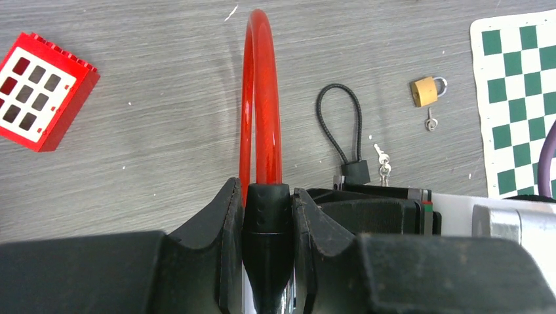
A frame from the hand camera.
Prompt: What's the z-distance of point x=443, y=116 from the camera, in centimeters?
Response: 42.2 cm

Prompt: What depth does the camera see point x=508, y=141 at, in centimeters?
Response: 45.4 cm

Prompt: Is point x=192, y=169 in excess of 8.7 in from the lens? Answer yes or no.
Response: Yes

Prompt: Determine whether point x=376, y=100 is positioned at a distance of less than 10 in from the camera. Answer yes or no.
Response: No

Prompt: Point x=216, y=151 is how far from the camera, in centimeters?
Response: 34.5 cm

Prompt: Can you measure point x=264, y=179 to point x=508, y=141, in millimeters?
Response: 500 mm

